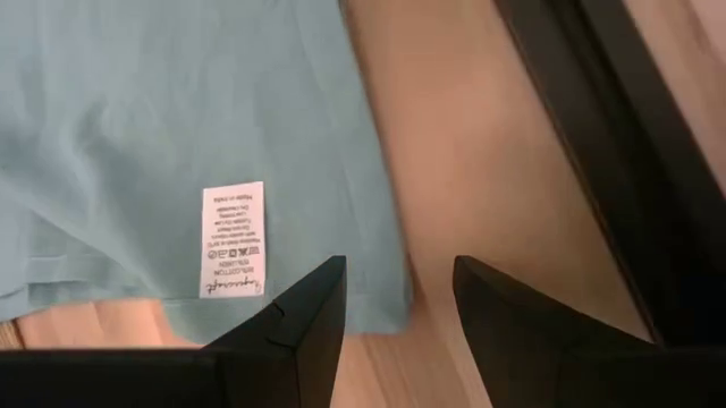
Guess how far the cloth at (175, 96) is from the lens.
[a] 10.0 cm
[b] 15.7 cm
[b] 15.7 cm

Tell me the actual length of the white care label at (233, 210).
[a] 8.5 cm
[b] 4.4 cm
[b] 4.4 cm

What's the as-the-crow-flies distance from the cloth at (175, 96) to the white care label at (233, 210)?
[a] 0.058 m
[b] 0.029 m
[a] 0.058 m

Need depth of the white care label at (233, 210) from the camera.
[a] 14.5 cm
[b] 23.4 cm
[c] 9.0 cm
[a] 14.5 cm

